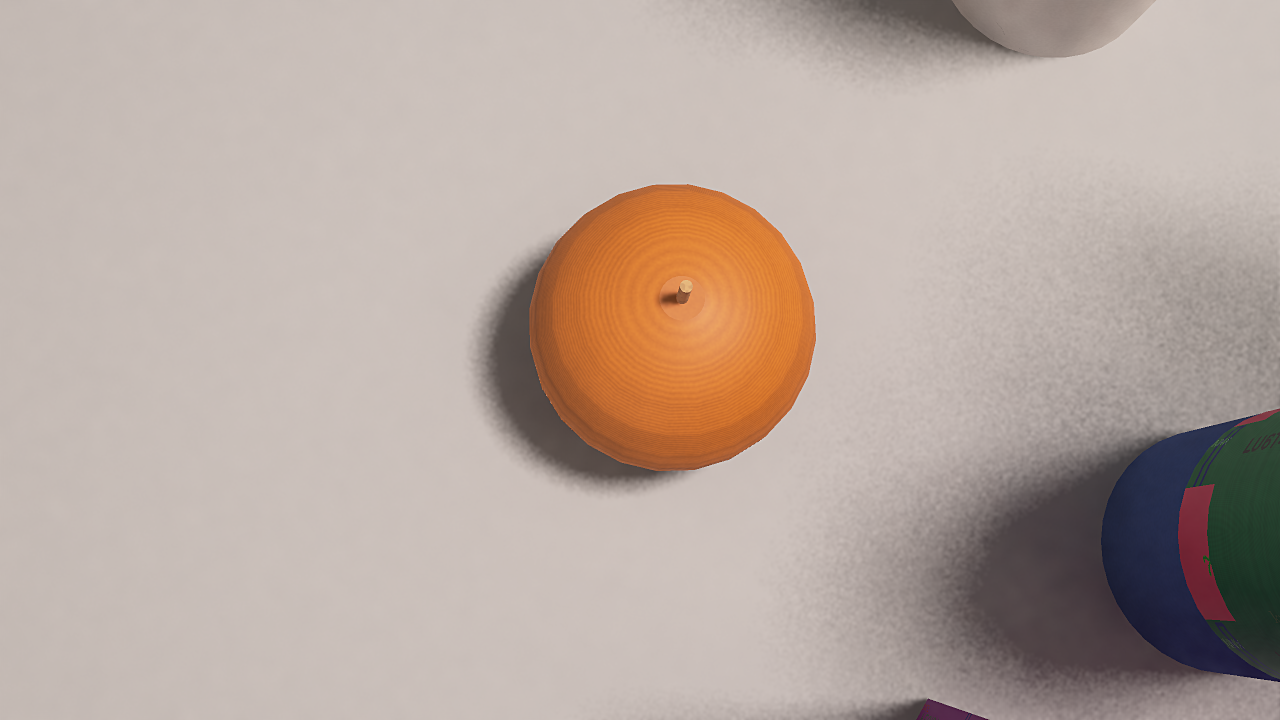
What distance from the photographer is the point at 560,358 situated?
256mm

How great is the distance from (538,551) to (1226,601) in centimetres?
15.1

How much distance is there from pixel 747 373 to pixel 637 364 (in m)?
0.023

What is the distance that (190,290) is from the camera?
303mm

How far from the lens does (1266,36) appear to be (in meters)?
0.328

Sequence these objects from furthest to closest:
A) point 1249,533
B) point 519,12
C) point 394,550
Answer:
point 519,12 → point 394,550 → point 1249,533

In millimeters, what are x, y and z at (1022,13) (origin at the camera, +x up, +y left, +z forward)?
(87, -96, 307)

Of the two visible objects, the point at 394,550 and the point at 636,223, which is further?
the point at 394,550

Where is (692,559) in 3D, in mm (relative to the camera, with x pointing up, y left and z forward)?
(-49, -13, 296)

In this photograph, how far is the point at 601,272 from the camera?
25.1cm

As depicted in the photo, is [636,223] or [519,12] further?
[519,12]

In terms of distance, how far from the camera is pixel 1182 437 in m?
0.293

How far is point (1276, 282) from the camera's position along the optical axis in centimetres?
31.6

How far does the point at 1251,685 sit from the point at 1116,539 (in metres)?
0.050

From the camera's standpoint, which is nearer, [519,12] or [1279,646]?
[1279,646]

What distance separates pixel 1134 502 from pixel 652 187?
136 mm

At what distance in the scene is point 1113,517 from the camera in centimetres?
29.7

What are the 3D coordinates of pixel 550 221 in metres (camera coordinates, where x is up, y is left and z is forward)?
(0.035, 0.023, 0.310)

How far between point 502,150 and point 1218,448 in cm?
18.3

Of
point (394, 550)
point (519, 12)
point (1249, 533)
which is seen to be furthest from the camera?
point (519, 12)

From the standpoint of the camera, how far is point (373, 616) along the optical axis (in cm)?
29.1

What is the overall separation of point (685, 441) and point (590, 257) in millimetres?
43

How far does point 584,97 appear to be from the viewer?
0.316 metres
